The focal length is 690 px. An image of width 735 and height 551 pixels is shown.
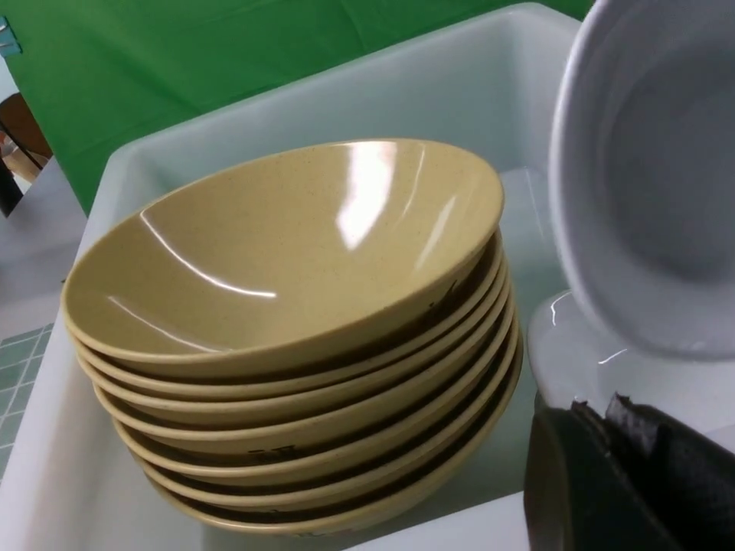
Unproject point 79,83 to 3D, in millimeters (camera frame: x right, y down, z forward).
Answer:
(-262, -175, 620)

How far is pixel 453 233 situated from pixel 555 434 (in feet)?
0.90

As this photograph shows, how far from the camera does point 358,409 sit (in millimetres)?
267

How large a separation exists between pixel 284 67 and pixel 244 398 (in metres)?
0.44

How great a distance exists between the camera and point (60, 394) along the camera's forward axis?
0.33 metres

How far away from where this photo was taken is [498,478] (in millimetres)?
385

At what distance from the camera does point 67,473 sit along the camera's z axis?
302 millimetres

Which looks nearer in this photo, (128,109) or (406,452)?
(406,452)

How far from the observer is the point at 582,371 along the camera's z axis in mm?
311

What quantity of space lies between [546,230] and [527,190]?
0.07m

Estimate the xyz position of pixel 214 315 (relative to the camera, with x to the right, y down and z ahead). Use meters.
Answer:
(-0.089, 0.023, 0.398)

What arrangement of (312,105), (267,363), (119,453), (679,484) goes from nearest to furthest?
(679,484)
(267,363)
(119,453)
(312,105)

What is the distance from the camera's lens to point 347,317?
15.59 inches

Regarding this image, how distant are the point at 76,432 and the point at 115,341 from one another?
47 millimetres

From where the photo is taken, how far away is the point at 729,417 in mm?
292

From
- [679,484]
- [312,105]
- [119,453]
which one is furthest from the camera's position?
[312,105]

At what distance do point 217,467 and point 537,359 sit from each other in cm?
14.6

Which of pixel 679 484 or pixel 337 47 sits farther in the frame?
pixel 337 47

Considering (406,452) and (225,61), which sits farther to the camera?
(225,61)

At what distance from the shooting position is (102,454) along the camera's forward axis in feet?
1.09

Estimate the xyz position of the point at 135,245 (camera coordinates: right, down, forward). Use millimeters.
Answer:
(-133, -17, 390)

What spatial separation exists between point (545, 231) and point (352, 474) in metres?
0.35

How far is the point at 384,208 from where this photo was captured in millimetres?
412
